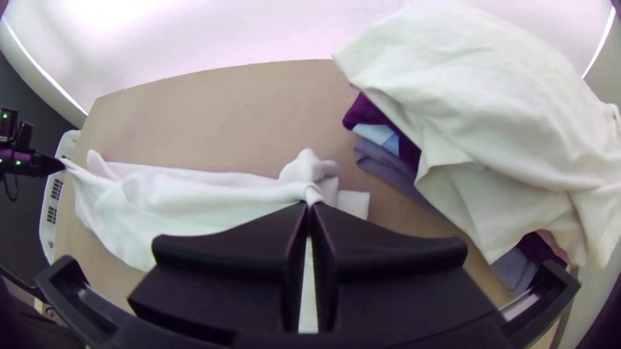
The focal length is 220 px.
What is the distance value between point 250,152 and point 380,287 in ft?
0.802

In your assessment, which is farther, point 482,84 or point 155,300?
point 482,84

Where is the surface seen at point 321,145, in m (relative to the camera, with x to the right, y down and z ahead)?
(0.012, -0.003, 0.249)

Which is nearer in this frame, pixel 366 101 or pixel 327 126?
pixel 366 101

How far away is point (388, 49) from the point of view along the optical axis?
0.151m

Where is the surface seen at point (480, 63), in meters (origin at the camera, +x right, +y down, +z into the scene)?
(0.117, -0.059, 0.112)

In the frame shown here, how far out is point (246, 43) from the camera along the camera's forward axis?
1.154 ft

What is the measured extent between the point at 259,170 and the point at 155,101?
30.6 centimetres

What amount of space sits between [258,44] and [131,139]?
0.309 metres

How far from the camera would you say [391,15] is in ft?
0.546

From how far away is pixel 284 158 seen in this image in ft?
0.824

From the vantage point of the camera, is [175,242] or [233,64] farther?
[233,64]

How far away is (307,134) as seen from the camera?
25.9 cm

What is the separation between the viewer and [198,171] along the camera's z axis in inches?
9.96

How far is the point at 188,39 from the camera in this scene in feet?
1.134

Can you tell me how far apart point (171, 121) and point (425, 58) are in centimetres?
37.0

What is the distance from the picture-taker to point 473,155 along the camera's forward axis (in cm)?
11.6
